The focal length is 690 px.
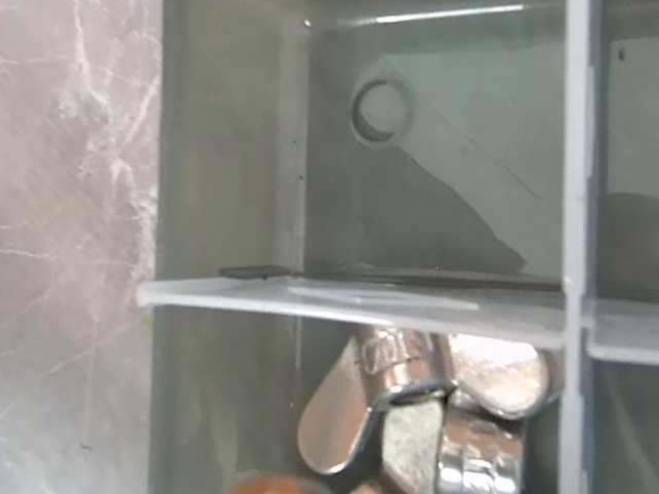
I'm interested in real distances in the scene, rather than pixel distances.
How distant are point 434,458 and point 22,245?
0.137 meters

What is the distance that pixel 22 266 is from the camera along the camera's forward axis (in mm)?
209

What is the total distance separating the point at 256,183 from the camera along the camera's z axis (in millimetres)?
153

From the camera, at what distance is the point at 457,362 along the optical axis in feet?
0.435

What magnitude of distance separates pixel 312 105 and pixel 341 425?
0.231ft

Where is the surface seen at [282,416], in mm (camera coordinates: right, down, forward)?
(-11, 37, 165)

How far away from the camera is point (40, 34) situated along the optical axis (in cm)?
20.6

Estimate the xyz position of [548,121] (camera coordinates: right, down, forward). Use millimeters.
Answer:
(47, -25, 145)

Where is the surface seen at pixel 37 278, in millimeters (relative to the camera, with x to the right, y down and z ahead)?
(-84, 8, 207)

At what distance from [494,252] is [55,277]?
12.7 centimetres

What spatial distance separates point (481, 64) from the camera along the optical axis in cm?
15.0

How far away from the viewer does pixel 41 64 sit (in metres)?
0.206

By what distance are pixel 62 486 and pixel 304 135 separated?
0.118 m

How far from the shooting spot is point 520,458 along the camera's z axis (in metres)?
0.131

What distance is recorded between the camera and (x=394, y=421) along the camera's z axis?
0.145 meters

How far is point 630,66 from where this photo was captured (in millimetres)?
137
